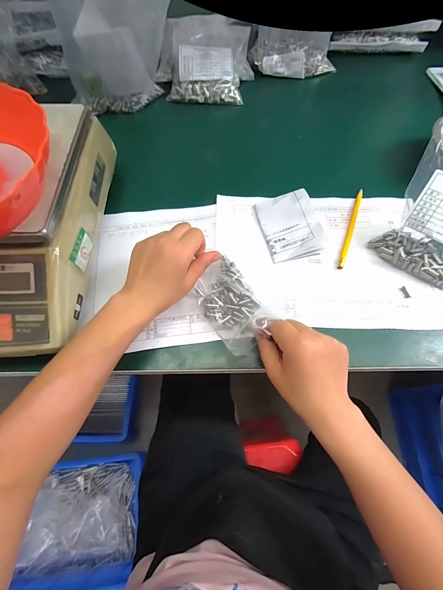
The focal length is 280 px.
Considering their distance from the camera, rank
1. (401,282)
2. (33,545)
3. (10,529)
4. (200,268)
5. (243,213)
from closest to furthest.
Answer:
(10,529)
(200,268)
(401,282)
(243,213)
(33,545)

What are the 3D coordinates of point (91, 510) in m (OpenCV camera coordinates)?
(-0.350, 0.582, 0.743)

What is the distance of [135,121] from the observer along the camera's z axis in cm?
51.7

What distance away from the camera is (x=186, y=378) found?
530mm

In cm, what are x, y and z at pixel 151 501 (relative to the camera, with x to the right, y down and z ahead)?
(-11.3, 33.4, 44.6)

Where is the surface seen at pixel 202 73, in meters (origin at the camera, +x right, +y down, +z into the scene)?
(-0.034, -0.400, 0.496)

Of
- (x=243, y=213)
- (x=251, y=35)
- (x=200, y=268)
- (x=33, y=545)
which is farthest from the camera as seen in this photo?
(x=33, y=545)

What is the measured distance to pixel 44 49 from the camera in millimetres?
526

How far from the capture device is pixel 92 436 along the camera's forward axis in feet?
2.665

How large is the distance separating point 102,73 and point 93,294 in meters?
0.381

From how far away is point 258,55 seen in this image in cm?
53.8

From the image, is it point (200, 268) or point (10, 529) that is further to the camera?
point (200, 268)

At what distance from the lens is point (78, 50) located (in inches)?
16.25

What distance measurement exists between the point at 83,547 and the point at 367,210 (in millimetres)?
1063

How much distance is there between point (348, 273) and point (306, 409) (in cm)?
19.4

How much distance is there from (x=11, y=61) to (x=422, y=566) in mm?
861

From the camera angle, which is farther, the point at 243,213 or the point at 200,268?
the point at 243,213

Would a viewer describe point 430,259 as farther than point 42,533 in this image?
No

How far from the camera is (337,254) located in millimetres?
376

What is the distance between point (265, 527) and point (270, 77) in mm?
722

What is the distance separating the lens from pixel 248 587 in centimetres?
26.6

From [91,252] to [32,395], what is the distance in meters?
0.173

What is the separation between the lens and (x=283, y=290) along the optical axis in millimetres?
359
